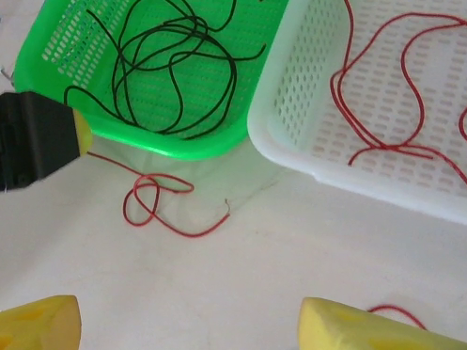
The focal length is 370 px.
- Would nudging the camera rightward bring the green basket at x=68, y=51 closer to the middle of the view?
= no
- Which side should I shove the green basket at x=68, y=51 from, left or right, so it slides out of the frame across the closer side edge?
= right
